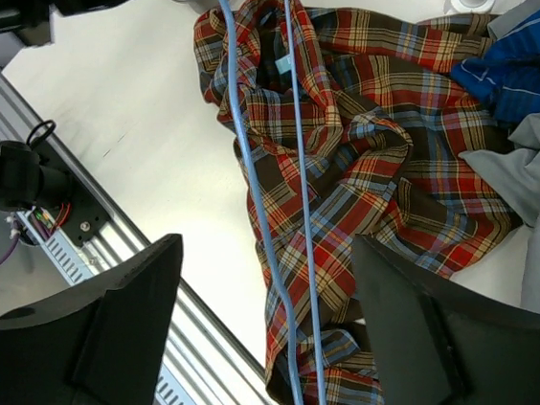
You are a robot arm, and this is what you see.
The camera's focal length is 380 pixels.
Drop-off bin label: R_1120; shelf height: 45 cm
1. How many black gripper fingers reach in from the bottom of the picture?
Two fingers
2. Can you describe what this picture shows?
A robot gripper is held above a crumpled plaid cloth on a white surface, with blue cords in front, a metal rail on the left and some grey and blue fabric on the right.
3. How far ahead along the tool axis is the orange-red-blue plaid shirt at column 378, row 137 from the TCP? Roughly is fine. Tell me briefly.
238 mm from the fingertips.
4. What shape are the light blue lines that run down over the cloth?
They are long, thin and gently curved, like cords.
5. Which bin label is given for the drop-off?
The drop-off bin label is R_1120.
